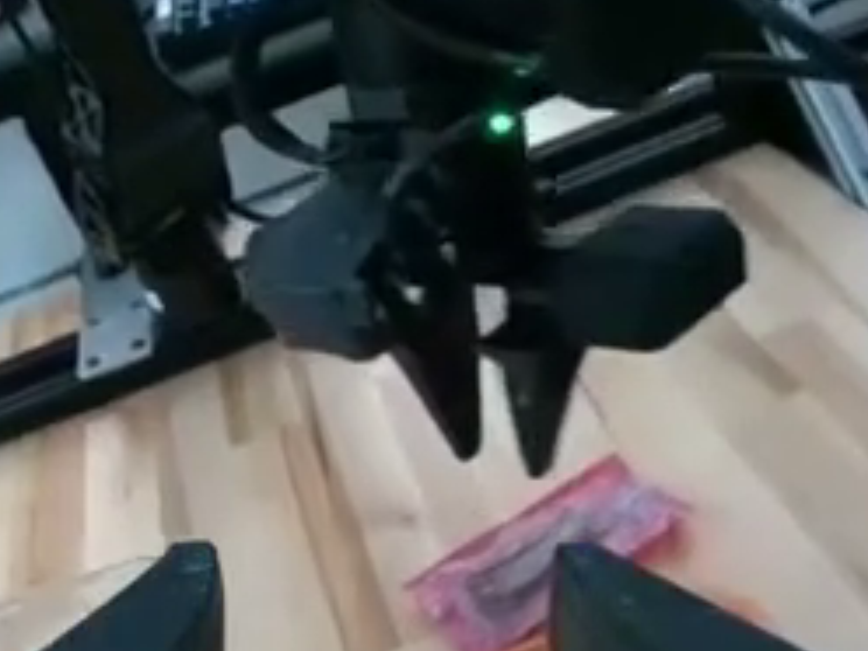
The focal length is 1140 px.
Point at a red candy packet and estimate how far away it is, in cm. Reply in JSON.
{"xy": [481, 593], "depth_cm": 47.2}
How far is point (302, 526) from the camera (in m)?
0.553
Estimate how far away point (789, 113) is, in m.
0.656
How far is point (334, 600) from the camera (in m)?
0.503
